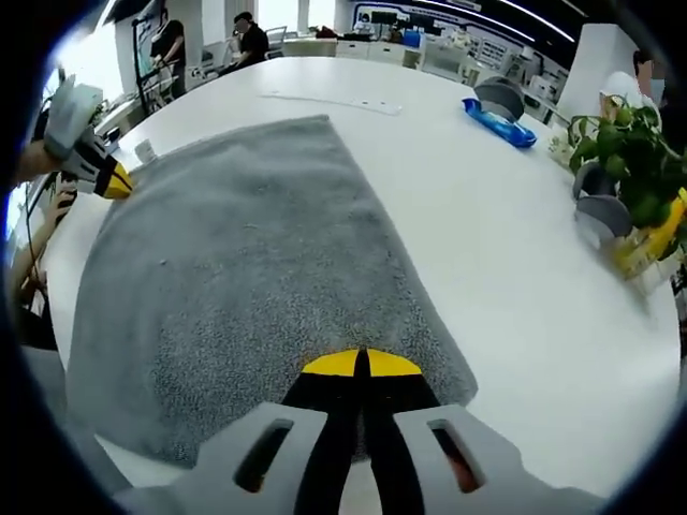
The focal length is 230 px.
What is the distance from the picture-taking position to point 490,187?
0.742 feet

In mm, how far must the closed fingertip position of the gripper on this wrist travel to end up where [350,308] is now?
26

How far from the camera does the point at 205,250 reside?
145mm

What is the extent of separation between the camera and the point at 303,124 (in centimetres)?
26.6

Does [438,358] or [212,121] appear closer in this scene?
[438,358]

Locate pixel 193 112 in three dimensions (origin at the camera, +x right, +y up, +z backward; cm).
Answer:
(-36.0, 30.8, -33.7)

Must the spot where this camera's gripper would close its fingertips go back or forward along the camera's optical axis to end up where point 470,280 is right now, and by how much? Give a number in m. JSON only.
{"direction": "forward", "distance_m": 0.026}

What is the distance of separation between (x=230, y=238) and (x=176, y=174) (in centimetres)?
15.7

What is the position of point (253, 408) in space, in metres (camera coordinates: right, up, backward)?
(-0.054, -0.084, -0.090)

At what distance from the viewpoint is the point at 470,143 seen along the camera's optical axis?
0.290 m

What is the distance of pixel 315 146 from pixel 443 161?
0.498 ft

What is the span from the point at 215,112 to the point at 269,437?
495 mm

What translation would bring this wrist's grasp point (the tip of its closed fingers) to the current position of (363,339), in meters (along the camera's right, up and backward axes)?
(-0.007, 0.006, 0.009)

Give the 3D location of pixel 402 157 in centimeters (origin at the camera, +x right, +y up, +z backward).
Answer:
(5.2, 10.5, -23.8)

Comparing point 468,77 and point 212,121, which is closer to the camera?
point 212,121

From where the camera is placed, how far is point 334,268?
14.5 cm

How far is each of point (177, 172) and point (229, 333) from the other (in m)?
0.224

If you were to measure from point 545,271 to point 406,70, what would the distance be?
817 mm

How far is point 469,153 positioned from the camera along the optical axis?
0.876 ft

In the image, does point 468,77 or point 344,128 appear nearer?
point 344,128

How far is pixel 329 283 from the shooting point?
0.138 meters

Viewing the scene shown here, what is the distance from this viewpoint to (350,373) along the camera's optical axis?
0.083 metres

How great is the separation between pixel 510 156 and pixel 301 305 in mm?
385

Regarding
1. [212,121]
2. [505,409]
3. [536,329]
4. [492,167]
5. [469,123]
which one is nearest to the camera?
[505,409]

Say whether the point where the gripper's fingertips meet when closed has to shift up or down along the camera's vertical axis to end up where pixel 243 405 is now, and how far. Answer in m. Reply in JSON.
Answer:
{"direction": "down", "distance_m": 0.028}

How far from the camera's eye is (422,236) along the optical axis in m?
0.173

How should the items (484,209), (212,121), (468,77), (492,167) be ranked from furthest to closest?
(468,77) → (212,121) → (492,167) → (484,209)
